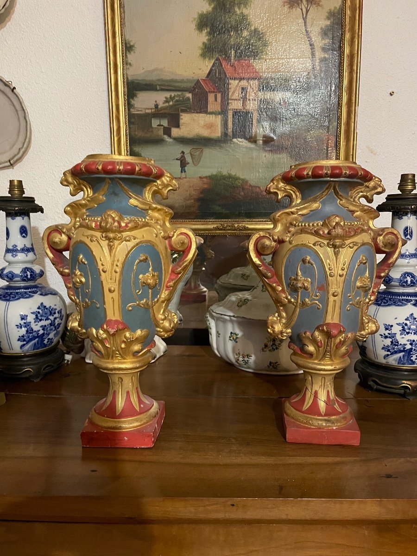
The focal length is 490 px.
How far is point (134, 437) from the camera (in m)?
0.70
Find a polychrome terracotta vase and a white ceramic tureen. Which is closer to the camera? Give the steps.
Polychrome terracotta vase: at (121, 283), depth ≈ 65.7 cm
White ceramic tureen: at (248, 333), depth ≈ 89.4 cm
Compare the depths: 65.7 < 89.4
Answer: polychrome terracotta vase
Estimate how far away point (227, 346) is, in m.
0.92
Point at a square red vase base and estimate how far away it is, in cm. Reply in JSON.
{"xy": [123, 436], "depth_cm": 70.2}
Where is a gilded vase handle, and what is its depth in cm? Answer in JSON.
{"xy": [56, 253], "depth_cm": 70.3}
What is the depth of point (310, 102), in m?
1.00
